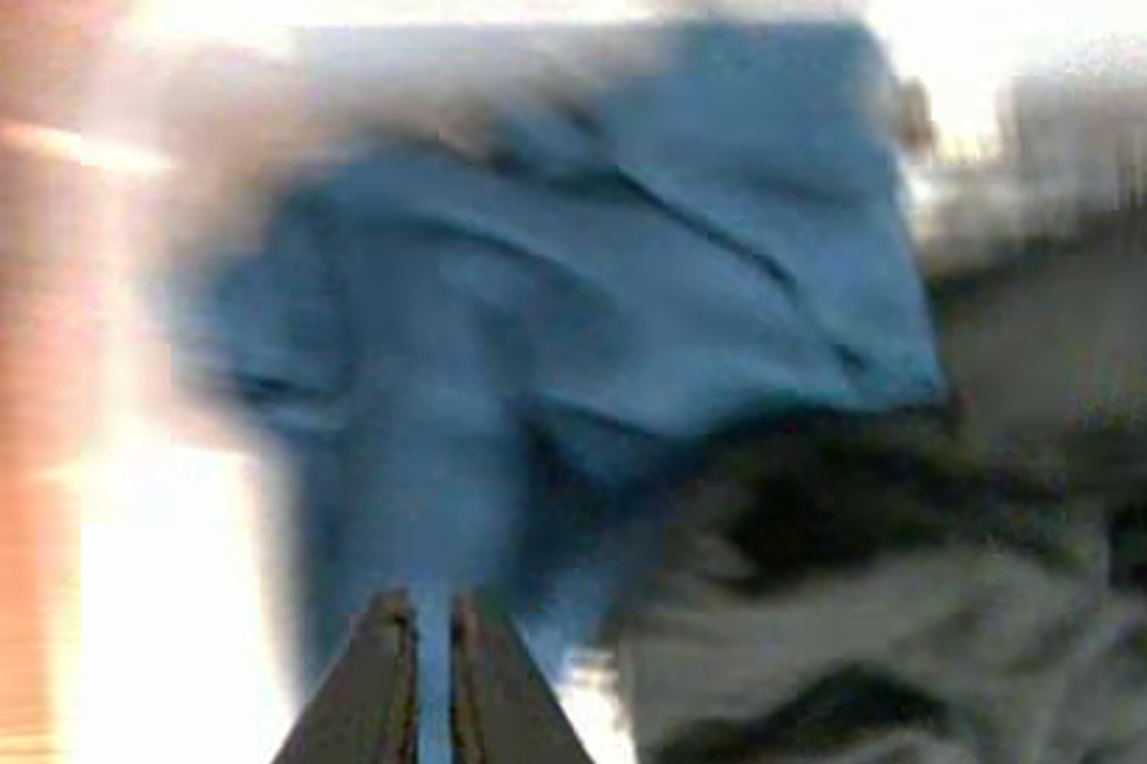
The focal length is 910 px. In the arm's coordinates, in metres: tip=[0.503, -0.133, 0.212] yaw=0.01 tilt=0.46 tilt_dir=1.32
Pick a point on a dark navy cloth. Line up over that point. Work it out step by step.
Dark navy cloth: at (499, 323)
Where the gripper would land: (365, 419)
Offset right in the picture ≈ 0.037 m
Offset up in the picture ≈ 0.029 m
Picture right, in the arm's axes = (cos(yaw), sin(yaw)) = (cos(0.01), sin(0.01)) = (1.000, 0.010)
Picture up, in the arm's axes = (-sin(yaw), cos(yaw)) = (-0.010, 1.000)
Move = offset right × picture right + offset up × picture up = 0.037 × (1.000, 0.010) + 0.029 × (-0.010, 1.000) = (0.037, 0.029) m
Goal = tip + move = (0.503, -0.133) + (0.037, 0.029) = (0.540, -0.104) m
Distance to move = √(0.037² + 0.029²) = 0.047 m
Lined up already (within 0.02 m)? 0.047 ≥ 0.02, so no
